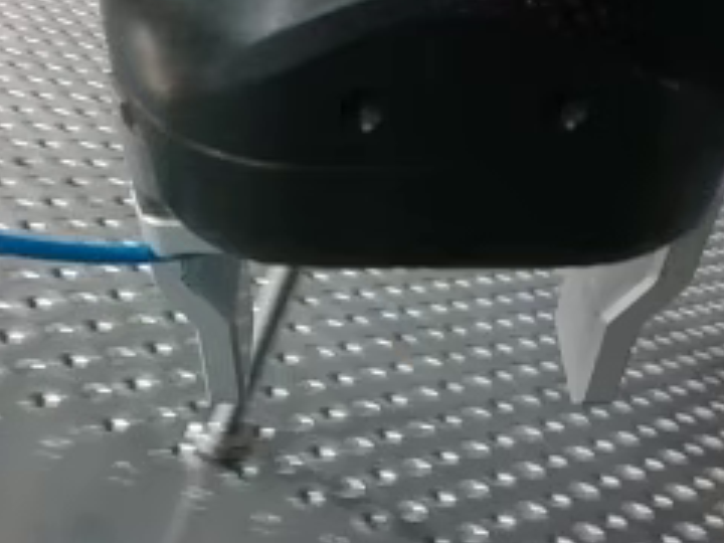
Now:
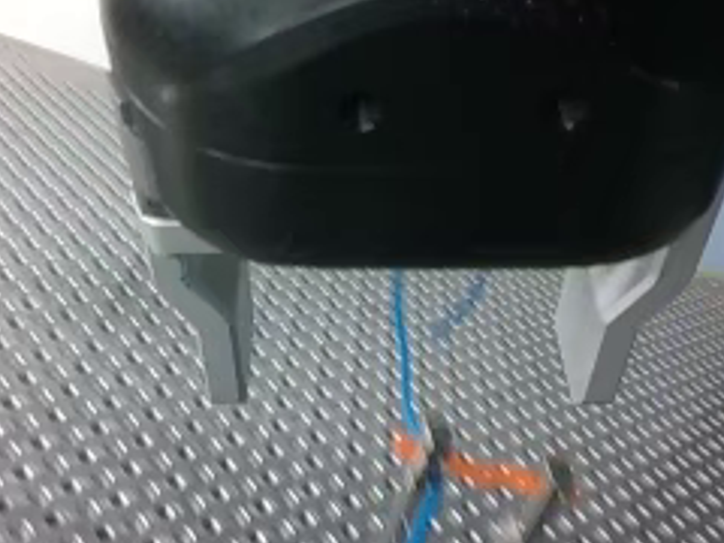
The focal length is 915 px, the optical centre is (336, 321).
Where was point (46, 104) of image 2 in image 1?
out of view
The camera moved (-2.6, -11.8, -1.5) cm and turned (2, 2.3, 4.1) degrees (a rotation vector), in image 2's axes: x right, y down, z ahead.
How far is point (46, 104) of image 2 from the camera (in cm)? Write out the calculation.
In image 1: out of view, so can't triangulate
Depth ≈ 71.2 cm
